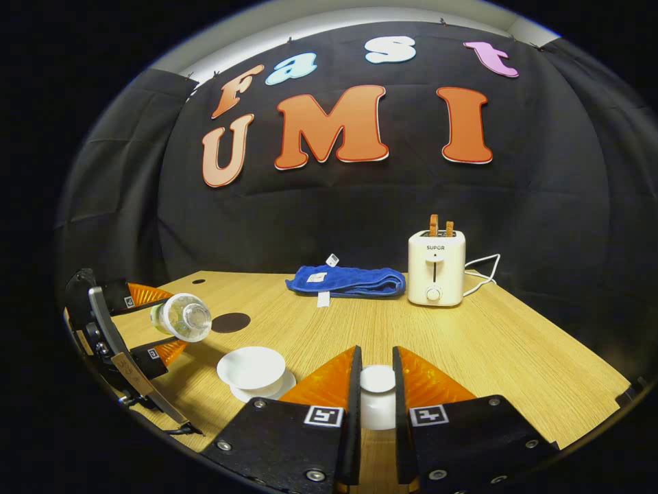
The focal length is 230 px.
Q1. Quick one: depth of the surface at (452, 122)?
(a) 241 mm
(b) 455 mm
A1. (b) 455 mm

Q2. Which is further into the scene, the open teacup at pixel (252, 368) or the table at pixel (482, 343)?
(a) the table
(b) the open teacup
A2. (a) the table

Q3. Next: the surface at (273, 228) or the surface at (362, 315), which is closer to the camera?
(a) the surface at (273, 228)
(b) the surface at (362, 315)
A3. (b) the surface at (362, 315)

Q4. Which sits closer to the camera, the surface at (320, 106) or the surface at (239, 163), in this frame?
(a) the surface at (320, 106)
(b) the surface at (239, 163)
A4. (a) the surface at (320, 106)

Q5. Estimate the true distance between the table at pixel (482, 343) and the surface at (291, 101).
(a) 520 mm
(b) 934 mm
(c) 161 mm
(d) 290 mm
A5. (b) 934 mm

